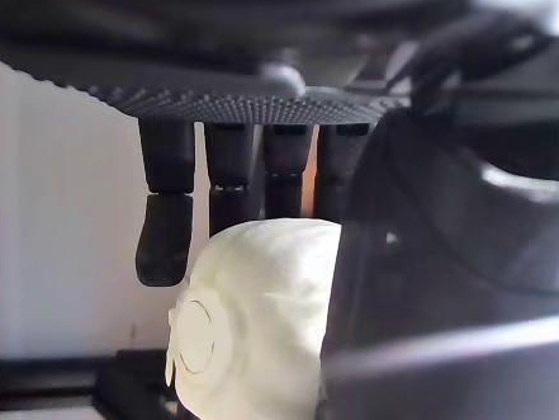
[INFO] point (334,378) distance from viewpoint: 2.7in.
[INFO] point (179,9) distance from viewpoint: 1.7in.
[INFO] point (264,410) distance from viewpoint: 3.6in.
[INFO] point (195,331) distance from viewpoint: 3.9in.
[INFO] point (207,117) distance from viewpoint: 3.7in.
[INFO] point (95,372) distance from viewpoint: 32.1in.
